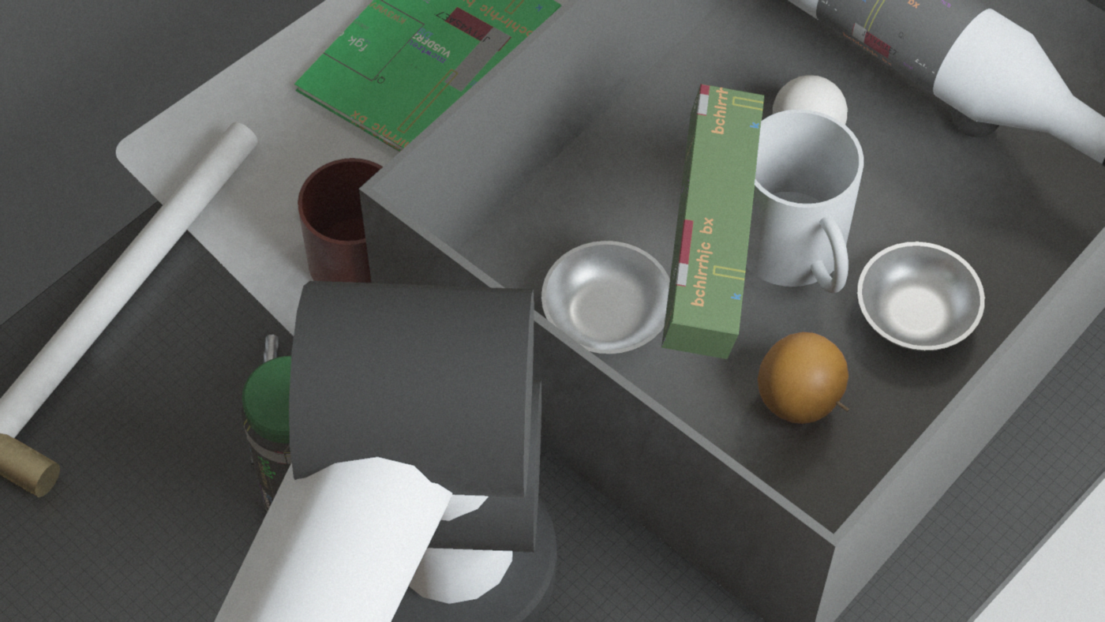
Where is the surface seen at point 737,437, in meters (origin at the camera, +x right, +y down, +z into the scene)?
(0.132, 0.090, 1.536)

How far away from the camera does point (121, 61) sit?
77.68 inches

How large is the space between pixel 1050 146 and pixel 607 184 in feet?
1.135

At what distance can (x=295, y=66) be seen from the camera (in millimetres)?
1710

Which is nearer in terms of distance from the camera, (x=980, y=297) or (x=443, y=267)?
(x=443, y=267)

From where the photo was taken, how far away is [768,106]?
168.7 cm

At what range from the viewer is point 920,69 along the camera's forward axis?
1603 mm

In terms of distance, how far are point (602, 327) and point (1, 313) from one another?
758 millimetres

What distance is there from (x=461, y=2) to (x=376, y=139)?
0.470 feet

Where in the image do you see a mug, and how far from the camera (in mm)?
[803, 174], 1618 mm

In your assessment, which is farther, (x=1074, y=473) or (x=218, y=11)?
(x=218, y=11)

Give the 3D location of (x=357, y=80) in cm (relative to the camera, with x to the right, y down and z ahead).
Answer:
(-15.3, -18.1, 169.1)

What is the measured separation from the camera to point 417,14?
1.725 metres

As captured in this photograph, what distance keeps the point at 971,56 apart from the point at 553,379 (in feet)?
1.342

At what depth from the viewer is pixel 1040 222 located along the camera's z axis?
64.22 inches

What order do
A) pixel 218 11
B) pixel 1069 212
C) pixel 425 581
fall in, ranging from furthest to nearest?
pixel 218 11 > pixel 1069 212 > pixel 425 581

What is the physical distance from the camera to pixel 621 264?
1597mm

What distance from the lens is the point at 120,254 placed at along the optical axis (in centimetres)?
162.0
